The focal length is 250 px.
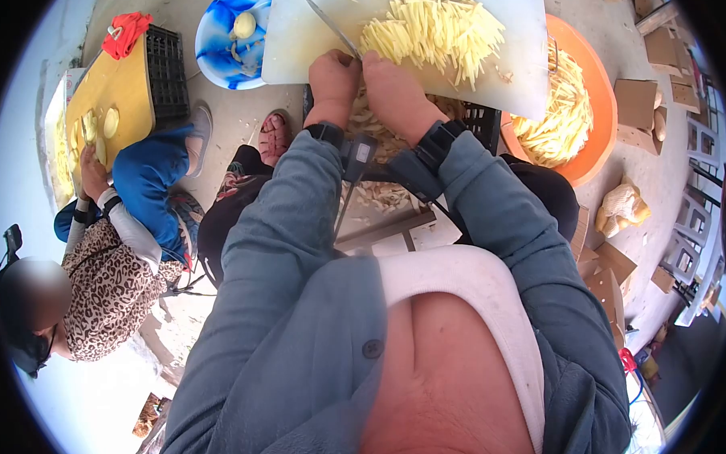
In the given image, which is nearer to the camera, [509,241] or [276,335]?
[276,335]

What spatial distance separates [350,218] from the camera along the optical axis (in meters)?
0.763

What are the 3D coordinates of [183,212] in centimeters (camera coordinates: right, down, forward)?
(-58.7, -4.2, 64.9)

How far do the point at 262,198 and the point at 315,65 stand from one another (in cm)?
20.9

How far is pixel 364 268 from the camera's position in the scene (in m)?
0.218

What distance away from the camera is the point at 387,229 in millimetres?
752

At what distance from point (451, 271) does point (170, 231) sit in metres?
0.637

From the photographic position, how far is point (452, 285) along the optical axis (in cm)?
18.8

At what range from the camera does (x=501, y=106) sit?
371 mm

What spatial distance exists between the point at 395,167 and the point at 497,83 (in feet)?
1.012

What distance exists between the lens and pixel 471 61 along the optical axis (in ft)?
1.079

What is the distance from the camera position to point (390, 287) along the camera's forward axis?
192mm

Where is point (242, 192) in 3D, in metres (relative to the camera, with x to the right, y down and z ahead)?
(-0.164, -0.046, 0.305)

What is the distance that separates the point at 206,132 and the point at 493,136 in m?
0.781

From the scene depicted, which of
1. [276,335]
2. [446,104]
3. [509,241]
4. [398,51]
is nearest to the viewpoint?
[276,335]

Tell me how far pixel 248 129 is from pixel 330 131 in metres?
0.508

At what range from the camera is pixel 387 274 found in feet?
0.680

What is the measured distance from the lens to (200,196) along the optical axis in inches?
27.82

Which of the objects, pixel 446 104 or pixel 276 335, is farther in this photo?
pixel 446 104

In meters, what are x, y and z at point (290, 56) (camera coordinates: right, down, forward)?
(-0.128, -0.297, 0.342)

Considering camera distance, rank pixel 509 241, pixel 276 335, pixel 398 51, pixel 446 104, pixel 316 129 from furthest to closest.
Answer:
1. pixel 446 104
2. pixel 398 51
3. pixel 316 129
4. pixel 509 241
5. pixel 276 335

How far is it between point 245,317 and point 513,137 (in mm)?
598

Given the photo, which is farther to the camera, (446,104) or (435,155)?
(446,104)
